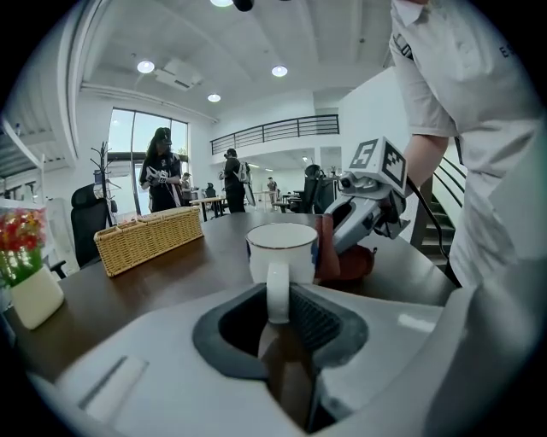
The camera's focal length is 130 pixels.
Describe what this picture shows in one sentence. A wide-angle view from a gripper shows a white mug on a dark table with a wicker basket and red flowers in a white pot, while a person in white stands close by and others stand farther back in a bright, open room.
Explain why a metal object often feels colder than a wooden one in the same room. Metal conducts heat away from your skin faster than wood does.
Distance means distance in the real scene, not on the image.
What's the as-the-crow-flies distance from the point at 307,127 to the point at 182,299? No need to be exact. 5.5 m
I'd like to know which is nearer the camera: the white handle at 277,289 or the point at 182,299. the white handle at 277,289
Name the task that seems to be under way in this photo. Picking up or moving a mug
Taking the point at 161,169 as the closer one, how much farther is the point at 267,103? No need to be exact. 3.3 m
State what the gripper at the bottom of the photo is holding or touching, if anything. The handle of a white mug
